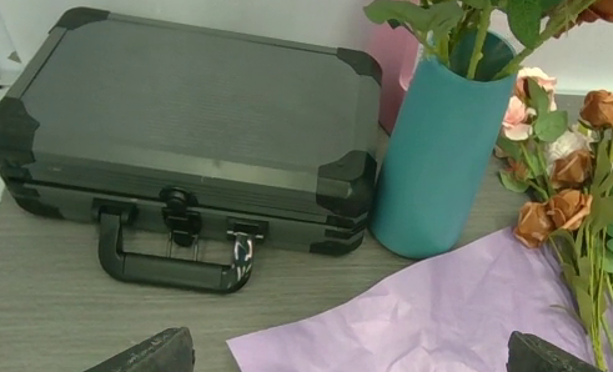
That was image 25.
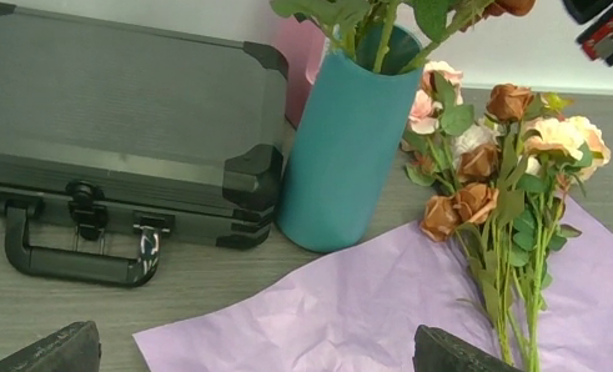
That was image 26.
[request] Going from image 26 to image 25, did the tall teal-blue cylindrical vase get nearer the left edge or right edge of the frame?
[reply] right edge
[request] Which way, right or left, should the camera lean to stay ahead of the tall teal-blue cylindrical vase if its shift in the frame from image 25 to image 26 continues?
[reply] left
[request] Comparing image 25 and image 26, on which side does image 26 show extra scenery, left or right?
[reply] right
